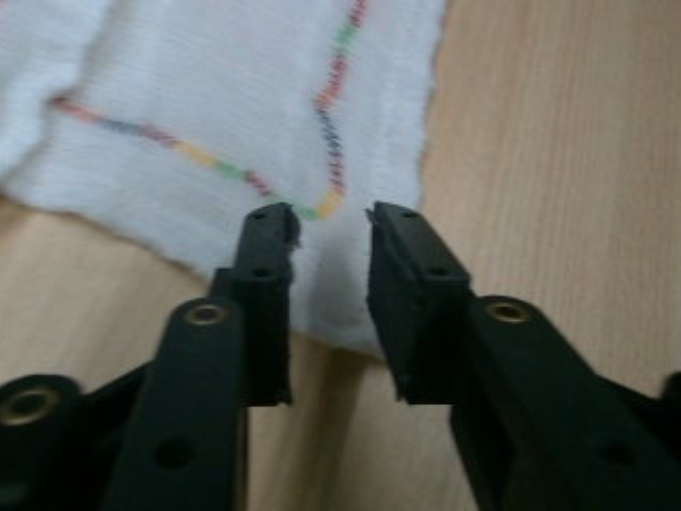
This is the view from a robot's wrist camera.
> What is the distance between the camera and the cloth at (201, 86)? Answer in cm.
Roughly 12.9 cm.
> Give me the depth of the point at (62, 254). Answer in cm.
Roughly 11.1 cm.
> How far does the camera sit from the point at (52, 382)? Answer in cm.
Roughly 5.9 cm.
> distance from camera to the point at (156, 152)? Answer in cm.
Roughly 12.0 cm.
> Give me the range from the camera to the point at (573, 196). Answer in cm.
Roughly 13.8 cm.
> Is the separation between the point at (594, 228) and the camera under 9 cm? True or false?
False.
